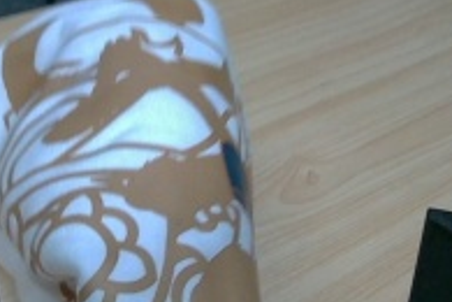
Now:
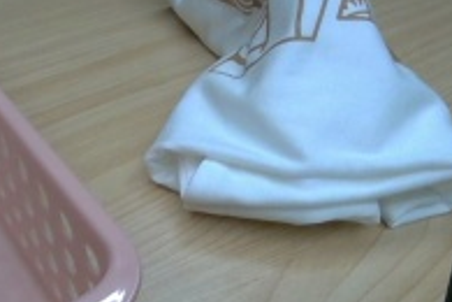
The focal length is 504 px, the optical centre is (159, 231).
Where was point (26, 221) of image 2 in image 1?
out of view
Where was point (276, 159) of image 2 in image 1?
out of view
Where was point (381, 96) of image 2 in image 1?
out of view
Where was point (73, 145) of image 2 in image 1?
out of view
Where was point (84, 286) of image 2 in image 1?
out of view
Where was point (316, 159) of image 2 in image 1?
out of view
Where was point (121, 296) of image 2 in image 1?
out of view
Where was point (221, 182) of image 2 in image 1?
out of view
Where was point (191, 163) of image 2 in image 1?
out of view
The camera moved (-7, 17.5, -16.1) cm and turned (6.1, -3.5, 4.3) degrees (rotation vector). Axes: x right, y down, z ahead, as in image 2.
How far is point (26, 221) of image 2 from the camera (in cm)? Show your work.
Match in image 1: out of view, so can't triangulate
Depth by eye ≈ 18.7 cm
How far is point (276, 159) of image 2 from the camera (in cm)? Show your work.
Match in image 1: out of view, so can't triangulate
Depth by eye ≈ 22.5 cm
